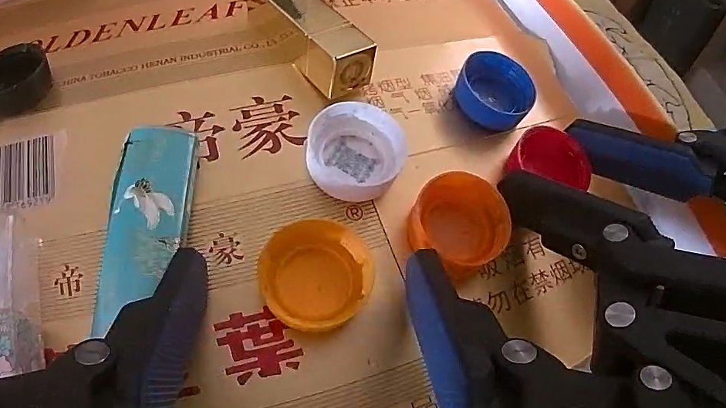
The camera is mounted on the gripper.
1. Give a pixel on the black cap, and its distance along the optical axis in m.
(x=12, y=79), 0.151 m
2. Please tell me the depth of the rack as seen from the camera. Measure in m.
can't see any rack
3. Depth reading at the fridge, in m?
not found
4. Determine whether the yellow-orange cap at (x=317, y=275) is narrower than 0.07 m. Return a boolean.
true
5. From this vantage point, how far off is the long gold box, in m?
about 0.156 m
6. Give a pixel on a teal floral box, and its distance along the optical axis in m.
(x=147, y=225), 0.121 m
